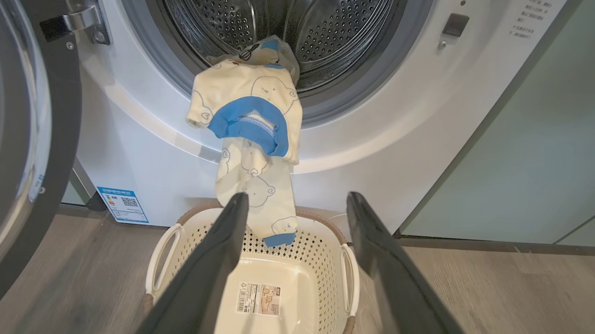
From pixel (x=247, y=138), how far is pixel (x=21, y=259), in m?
0.27m
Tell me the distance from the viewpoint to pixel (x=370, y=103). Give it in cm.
35cm
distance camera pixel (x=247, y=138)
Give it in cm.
33cm
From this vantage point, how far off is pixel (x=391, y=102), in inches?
14in
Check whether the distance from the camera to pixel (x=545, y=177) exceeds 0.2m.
yes
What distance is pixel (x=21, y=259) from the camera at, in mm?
248mm
